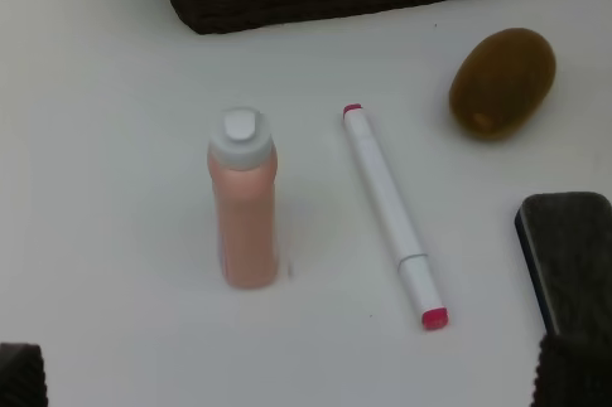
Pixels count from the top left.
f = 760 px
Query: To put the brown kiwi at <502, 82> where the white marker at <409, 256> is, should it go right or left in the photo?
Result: Left
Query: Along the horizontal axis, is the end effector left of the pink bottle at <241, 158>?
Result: No
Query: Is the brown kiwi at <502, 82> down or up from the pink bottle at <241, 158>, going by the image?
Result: Up
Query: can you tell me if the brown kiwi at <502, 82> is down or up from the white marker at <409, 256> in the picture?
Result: Up
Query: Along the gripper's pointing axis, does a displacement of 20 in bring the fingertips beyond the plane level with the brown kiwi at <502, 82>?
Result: Yes
